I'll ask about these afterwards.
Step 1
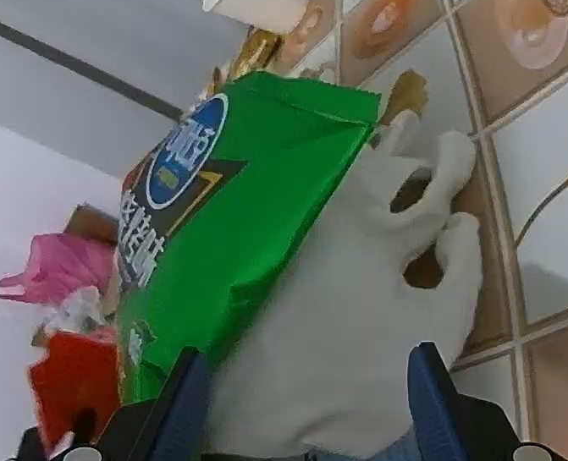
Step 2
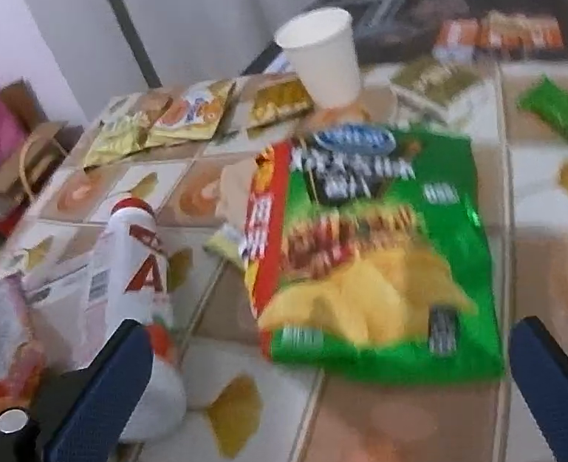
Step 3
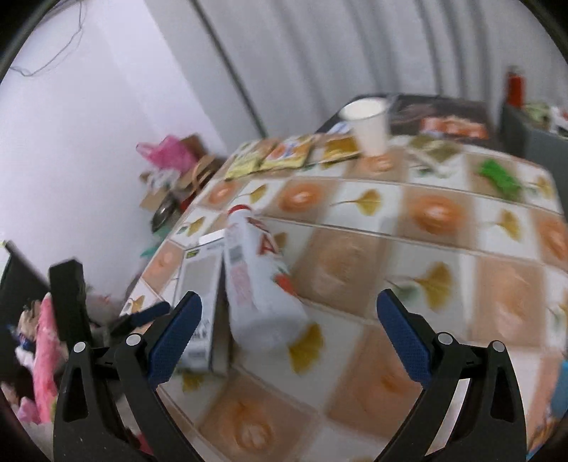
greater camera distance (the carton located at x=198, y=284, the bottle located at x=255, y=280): The carton.
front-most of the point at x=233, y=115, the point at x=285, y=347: The point at x=285, y=347.
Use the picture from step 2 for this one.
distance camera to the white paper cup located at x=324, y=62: 40 cm.
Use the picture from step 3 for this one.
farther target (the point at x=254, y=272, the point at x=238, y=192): The point at x=238, y=192.
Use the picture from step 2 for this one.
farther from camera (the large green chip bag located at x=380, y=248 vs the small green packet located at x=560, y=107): The small green packet.
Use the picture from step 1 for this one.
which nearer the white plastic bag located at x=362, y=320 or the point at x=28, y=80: The white plastic bag located at x=362, y=320.
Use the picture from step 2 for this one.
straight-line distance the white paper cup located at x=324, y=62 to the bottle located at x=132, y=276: 26 cm.
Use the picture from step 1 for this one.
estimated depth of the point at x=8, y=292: 136 cm.
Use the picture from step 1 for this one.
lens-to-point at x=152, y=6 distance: 117 cm.
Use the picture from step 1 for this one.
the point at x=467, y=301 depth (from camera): 17 cm.
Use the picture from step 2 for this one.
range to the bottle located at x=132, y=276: 27 cm.
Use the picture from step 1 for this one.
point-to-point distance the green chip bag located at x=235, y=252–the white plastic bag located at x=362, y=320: 5 cm.
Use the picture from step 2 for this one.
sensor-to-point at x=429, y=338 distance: 22 cm.
